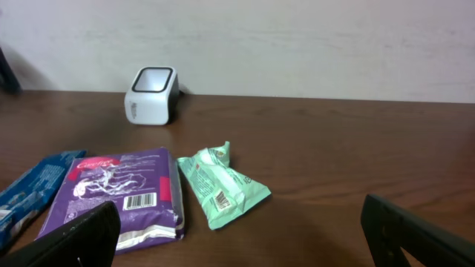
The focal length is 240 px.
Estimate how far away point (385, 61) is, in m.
0.536
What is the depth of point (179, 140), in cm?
44.0
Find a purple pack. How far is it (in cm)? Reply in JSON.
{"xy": [132, 179], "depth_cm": 26.7}
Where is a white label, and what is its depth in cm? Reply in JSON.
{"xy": [144, 200], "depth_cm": 24.4}
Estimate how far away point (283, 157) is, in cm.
39.3
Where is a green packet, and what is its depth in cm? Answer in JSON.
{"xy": [228, 193], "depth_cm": 28.5}
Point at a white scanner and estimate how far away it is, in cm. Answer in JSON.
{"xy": [152, 95], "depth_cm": 46.1}
